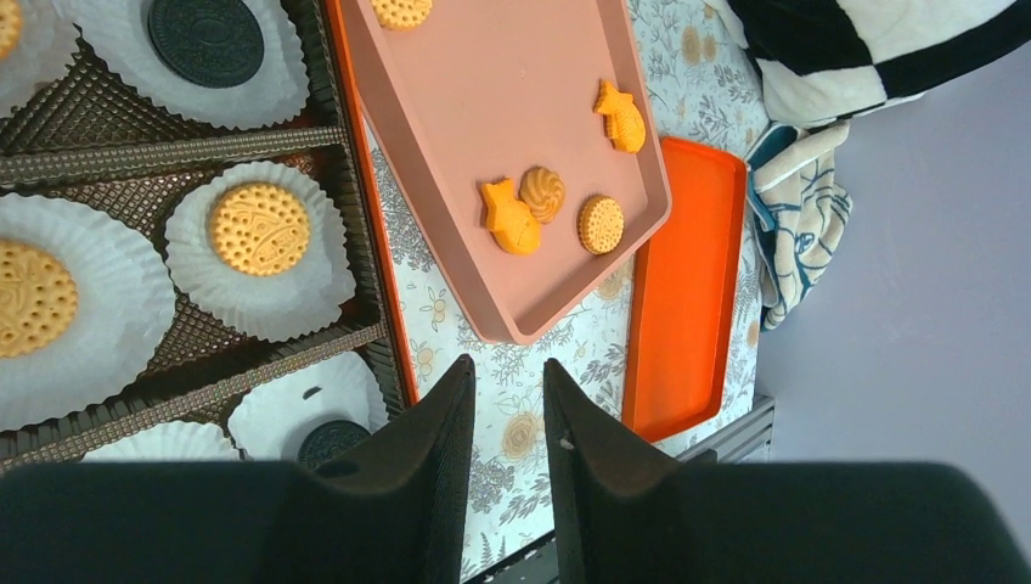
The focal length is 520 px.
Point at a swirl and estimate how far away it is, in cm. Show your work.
Location: (542, 189)
Edge pixels: (528, 170), (557, 213)
Apparent span = √((557 - 528)² + (213 - 170)²) = 52 px
Actual span ≈ 3.8 cm
Depth = focal length · actual span / apparent span = 520 · 3.8 / 52 = 38.0 cm
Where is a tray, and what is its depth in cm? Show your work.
Location: (685, 270)
Edge pixels: (668, 435), (699, 145)
Apparent span = √((699 - 668)² + (435 - 145)²) = 292 px
Actual span ≈ 33.3 cm
Depth = focal length · actual span / apparent span = 520 · 33.3 / 292 = 59.3 cm
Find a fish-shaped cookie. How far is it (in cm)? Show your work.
Location: (624, 121)
Edge pixels: (600, 81), (638, 149)
Apparent span = √((638 - 600)² + (149 - 81)²) = 78 px
Actual span ≈ 6.4 cm
Depth = focal length · actual span / apparent span = 520 · 6.4 / 78 = 42.7 cm
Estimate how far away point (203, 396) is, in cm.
23.1
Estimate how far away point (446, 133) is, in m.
0.333
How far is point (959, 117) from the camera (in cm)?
63.7
